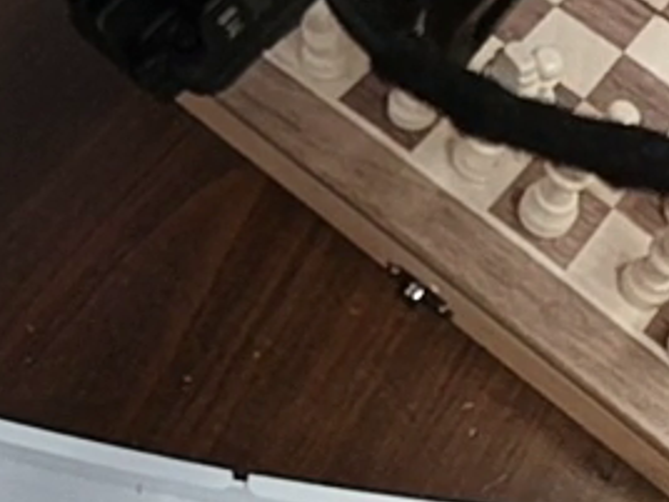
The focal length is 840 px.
<question>depth of the spot at (607, 268)
1: 37.6 cm
2: 16.9 cm
3: 11.4 cm
4: 25.2 cm</question>
<answer>4: 25.2 cm</answer>
<question>What's the range from the camera to the spot at (358, 428)?
1: 25.2 cm
2: 15.3 cm</question>
<answer>1: 25.2 cm</answer>
<question>Depth-wise, which is further back, the spot at (315, 500) or the spot at (420, 330)?
1: the spot at (315, 500)
2: the spot at (420, 330)</question>
<answer>2: the spot at (420, 330)</answer>
<question>In this picture, how far from the camera is the spot at (443, 156)?
1: 26.6 cm
2: 42.6 cm</question>
<answer>1: 26.6 cm</answer>
<question>Looking at this photo, what's the depth of the spot at (355, 238)?
1: 12.4 cm
2: 18.5 cm
3: 8.4 cm
4: 27.5 cm</question>
<answer>4: 27.5 cm</answer>
